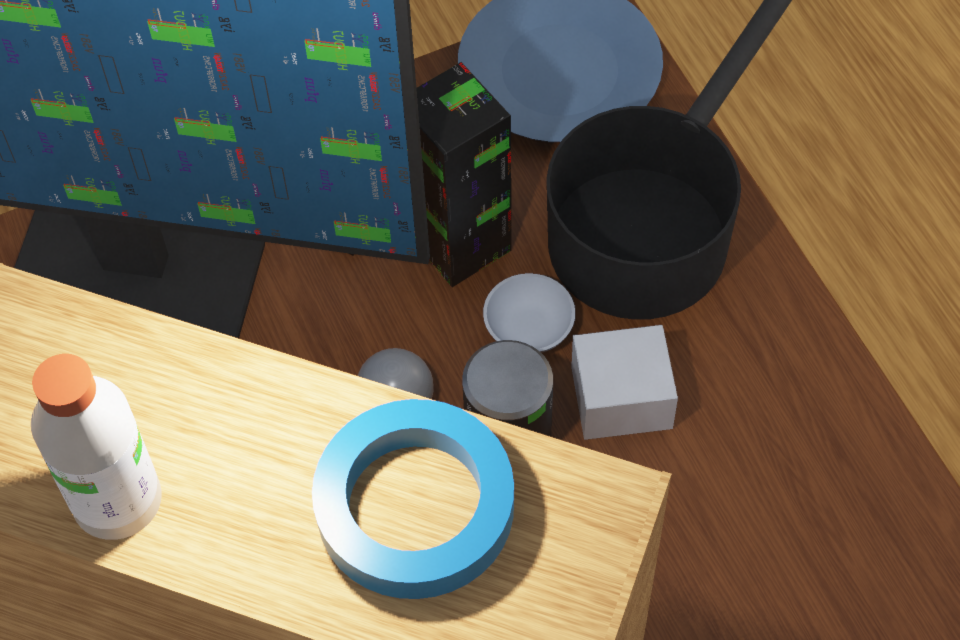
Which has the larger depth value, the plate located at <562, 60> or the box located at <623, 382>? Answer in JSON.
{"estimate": "plate"}

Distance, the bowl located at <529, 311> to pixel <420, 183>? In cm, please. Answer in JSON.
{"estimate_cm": 24}

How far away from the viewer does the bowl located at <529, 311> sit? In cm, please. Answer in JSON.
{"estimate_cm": 160}

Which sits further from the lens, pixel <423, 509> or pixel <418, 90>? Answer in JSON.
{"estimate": "pixel <418, 90>"}

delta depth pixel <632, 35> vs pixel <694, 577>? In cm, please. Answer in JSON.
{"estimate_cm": 28}

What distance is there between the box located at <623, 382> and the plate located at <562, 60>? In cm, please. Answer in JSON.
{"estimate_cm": 39}

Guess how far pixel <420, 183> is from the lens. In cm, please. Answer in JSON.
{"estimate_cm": 140}

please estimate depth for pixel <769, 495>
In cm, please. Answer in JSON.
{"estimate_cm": 151}

